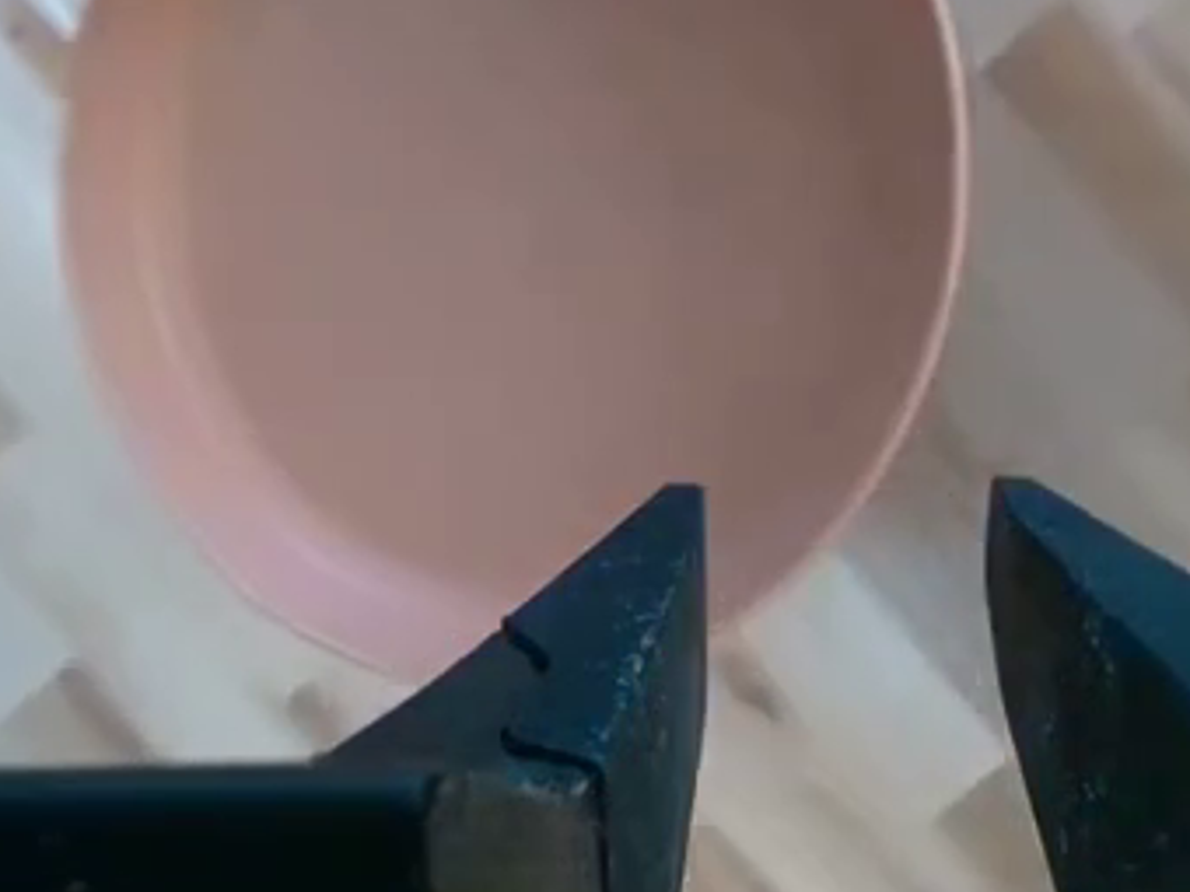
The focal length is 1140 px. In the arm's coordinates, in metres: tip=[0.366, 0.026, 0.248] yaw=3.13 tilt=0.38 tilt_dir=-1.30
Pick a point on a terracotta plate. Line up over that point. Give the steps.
Terracotta plate: at (519, 162)
Going straight down, the gripper lands at: (865, 449)
Gap right in the image ~ -0.069 m
Gap up in the image ~ 0.054 m
Image right, in the arm's axes = (cos(yaw), sin(yaw)) = (cos(3.13), sin(3.13)) = (-1.000, 0.012)
Image up, in the arm's axes = (-sin(yaw), cos(yaw)) = (-0.012, -1.000)
Move = gap right * image right + gap up * image up = -0.069 * (-1.000, 0.012) + 0.054 * (-0.012, -1.000) = (0.068, -0.055) m
New position = tip + move = (0.366, 0.026) + (0.068, -0.055) = (0.434, -0.029) m
Length of the move = sqrt(0.068**2 + (-0.055)**2) = 0.087 m
Lined up before moving (within 0.02 m)? 0.087 >= 0.02, so no
